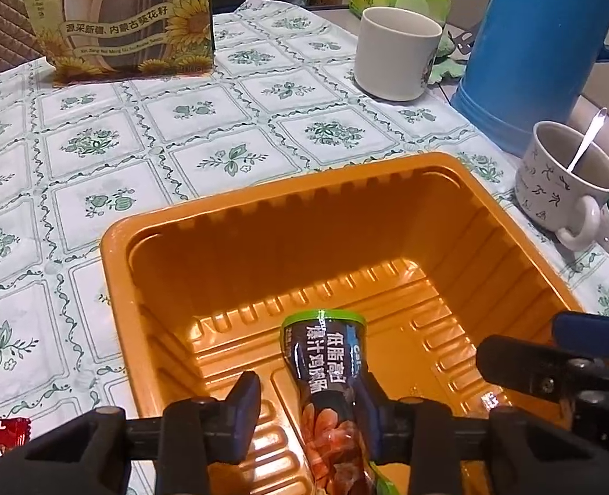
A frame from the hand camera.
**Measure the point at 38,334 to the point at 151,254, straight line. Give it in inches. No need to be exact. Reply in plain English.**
~4 in

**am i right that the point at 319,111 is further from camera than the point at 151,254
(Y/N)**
Y.

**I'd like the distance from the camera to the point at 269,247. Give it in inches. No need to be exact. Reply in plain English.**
9 in, roughly.

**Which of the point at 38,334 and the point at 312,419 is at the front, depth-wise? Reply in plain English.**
Should be the point at 312,419.

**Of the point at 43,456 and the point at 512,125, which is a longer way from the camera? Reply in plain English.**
The point at 512,125 is the farther one.

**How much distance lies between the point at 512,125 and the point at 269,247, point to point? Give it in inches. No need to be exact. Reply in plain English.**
My estimate is 12 in.

